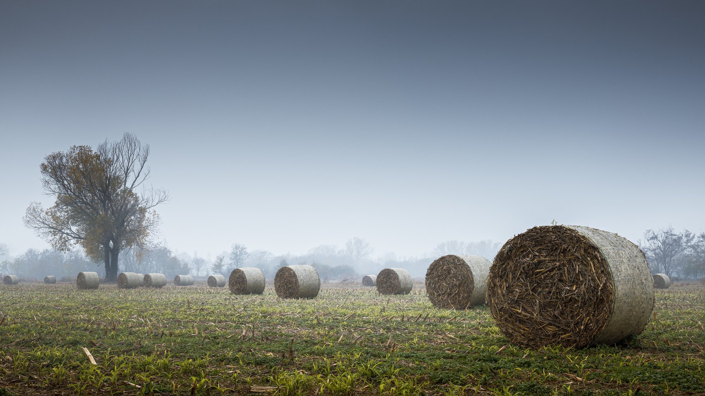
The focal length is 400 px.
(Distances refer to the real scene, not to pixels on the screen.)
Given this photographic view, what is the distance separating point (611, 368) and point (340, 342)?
4.38 meters

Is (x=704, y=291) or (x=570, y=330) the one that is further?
(x=704, y=291)

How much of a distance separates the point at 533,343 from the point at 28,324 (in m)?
11.8

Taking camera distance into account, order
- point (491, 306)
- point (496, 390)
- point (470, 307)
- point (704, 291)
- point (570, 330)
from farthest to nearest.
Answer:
point (704, 291)
point (470, 307)
point (491, 306)
point (570, 330)
point (496, 390)

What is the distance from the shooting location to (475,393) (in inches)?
185

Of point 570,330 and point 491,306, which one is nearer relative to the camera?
point 570,330

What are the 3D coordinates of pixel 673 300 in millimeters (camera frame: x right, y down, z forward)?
(13476, 4322, 16906)

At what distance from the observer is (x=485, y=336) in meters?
8.23

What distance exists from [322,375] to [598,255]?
5.13 meters

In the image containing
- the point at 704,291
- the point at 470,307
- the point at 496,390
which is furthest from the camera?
the point at 704,291

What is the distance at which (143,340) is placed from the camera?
7891 millimetres

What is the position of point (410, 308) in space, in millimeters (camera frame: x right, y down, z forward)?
(2004, 3825, 13953)

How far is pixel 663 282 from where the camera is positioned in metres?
28.8

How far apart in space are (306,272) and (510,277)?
1156cm

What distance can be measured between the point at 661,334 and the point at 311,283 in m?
12.8

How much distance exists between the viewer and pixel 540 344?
7.33 meters

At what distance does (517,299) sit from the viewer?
796 cm

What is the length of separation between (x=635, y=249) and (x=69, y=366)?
981 cm

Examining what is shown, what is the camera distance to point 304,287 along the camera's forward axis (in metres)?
17.8

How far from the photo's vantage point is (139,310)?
1298cm

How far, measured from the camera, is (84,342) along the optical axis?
7699mm

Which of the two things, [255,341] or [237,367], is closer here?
[237,367]

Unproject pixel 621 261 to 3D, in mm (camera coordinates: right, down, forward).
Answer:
(4708, 1106, 7031)
